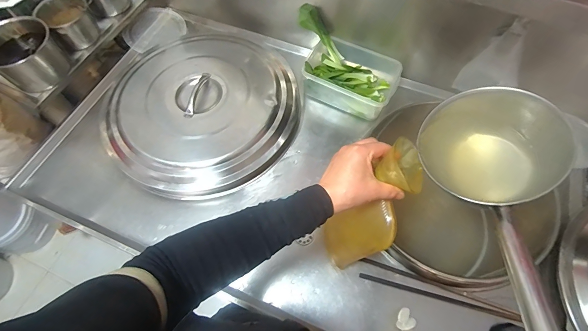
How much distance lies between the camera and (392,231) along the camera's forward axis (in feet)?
1.481

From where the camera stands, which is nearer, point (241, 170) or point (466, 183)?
point (466, 183)

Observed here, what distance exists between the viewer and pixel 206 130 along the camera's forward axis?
27.99 inches

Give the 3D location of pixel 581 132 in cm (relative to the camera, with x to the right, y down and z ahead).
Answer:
(63.3, -7.3, 68.7)

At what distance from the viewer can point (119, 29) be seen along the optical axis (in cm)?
86.7

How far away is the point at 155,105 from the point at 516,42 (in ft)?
2.504

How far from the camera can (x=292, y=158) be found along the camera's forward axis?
738 millimetres

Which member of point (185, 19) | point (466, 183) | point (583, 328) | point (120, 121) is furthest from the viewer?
point (185, 19)

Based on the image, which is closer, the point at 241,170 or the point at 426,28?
the point at 241,170

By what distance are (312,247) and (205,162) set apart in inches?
11.42

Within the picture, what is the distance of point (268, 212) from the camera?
1.273ft

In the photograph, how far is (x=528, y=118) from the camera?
397 mm

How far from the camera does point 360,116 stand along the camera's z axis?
780 millimetres

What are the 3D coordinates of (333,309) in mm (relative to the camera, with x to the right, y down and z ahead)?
(74, 270, 598)

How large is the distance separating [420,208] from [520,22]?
1.542ft

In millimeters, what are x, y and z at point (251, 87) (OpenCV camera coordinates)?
(-101, -186, 757)

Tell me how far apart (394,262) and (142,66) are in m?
0.748

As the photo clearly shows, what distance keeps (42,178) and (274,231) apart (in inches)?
25.30

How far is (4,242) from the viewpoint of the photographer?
1.169 meters

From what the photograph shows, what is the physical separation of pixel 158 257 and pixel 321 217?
0.193 metres

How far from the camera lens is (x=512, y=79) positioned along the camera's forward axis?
63.2 centimetres

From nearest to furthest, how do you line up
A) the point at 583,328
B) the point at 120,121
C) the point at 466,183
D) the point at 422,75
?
the point at 466,183, the point at 583,328, the point at 120,121, the point at 422,75

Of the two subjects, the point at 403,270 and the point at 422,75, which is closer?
the point at 403,270
